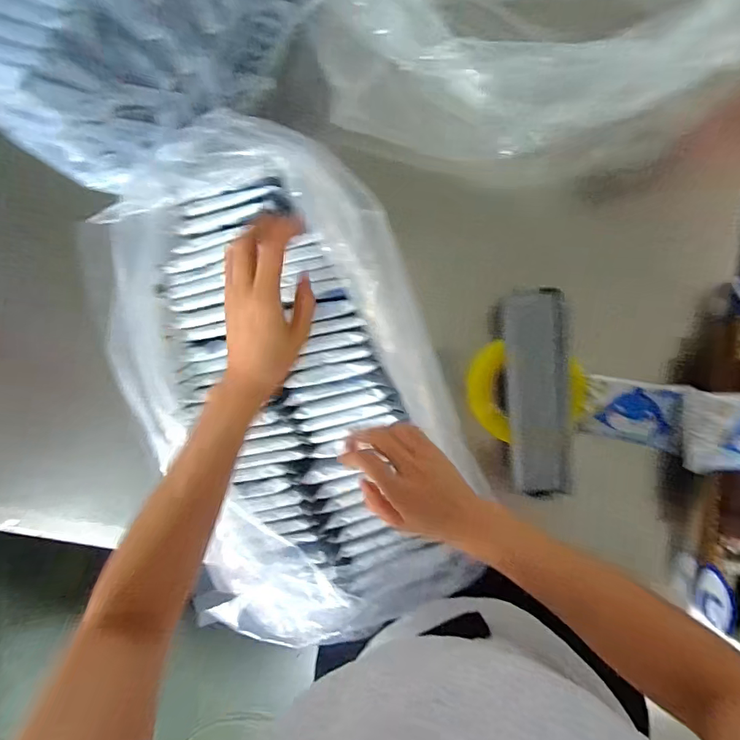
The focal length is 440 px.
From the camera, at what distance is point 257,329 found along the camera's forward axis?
0.345 meters

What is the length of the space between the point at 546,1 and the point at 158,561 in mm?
779

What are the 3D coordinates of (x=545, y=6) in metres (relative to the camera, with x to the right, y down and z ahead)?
(0.232, -0.479, 0.586)

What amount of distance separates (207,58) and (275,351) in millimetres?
398

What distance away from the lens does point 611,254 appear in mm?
690

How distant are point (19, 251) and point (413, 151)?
1021 mm

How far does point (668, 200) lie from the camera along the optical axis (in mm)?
618

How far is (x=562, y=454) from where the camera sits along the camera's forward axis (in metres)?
0.521

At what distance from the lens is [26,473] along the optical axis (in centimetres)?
85.7

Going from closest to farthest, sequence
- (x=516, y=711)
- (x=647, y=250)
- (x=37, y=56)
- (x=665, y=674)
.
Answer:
(x=516, y=711), (x=665, y=674), (x=37, y=56), (x=647, y=250)

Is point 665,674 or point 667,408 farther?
point 667,408

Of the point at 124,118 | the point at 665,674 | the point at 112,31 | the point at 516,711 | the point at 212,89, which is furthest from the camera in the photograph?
the point at 212,89

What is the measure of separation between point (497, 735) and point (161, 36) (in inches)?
25.15

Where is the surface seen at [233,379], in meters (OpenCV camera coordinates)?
(-0.108, 0.008, 0.352)

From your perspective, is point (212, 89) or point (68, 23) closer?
point (68, 23)

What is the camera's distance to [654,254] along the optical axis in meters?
0.644

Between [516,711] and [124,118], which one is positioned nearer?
[516,711]

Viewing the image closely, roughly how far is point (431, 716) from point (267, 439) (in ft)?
1.285

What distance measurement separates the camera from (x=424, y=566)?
0.523 meters

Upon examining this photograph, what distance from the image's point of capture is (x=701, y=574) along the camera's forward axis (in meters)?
0.579

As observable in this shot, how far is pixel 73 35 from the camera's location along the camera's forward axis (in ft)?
1.309

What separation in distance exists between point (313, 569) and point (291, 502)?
0.276 ft

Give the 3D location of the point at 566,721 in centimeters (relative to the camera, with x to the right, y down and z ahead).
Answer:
(9.5, 16.9, 21.4)
